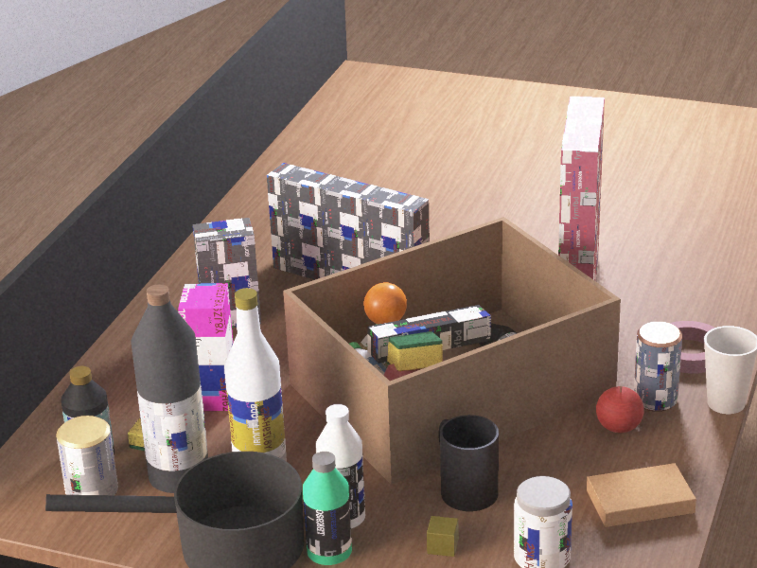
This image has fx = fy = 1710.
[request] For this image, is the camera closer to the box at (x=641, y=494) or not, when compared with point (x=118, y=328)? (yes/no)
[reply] Yes
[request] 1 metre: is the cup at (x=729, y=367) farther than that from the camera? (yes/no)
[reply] Yes
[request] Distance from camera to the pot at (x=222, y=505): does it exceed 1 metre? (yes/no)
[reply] Yes
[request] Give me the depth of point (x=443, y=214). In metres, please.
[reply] 3.09
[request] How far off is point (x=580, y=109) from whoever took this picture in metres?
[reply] 2.75
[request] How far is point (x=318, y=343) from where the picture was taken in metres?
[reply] 2.50
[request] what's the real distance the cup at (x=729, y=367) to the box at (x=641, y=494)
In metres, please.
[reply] 0.27
